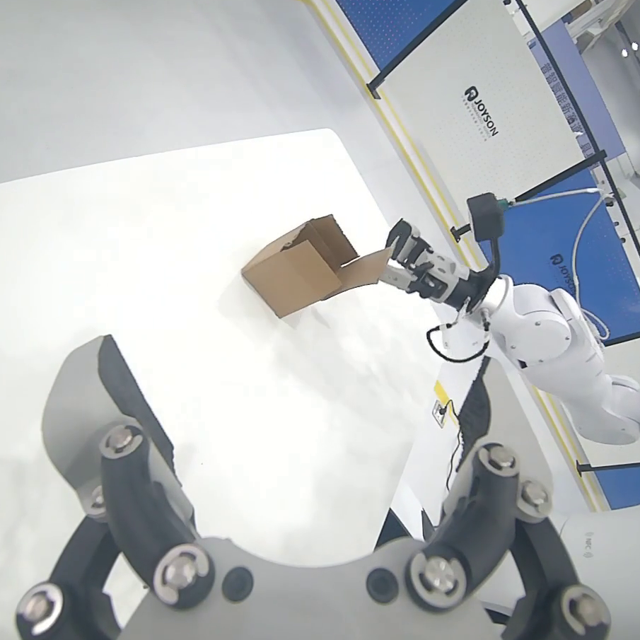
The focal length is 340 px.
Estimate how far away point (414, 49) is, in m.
2.515
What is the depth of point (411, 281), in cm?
43.7
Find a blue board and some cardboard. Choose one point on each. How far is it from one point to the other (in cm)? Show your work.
Blue board: pixel (536, 245), depth ≈ 277.5 cm
Cardboard: pixel (313, 263), depth ≈ 40.9 cm
Gap across the image ≈ 201.4 cm
Depth gap = 277.5 - 40.9 = 236.6 cm
Distance = sqrt(gap across the image^2 + depth gap^2) = sqrt(201.4^2 + 236.6^2) = 310.7 cm
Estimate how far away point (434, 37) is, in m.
2.405
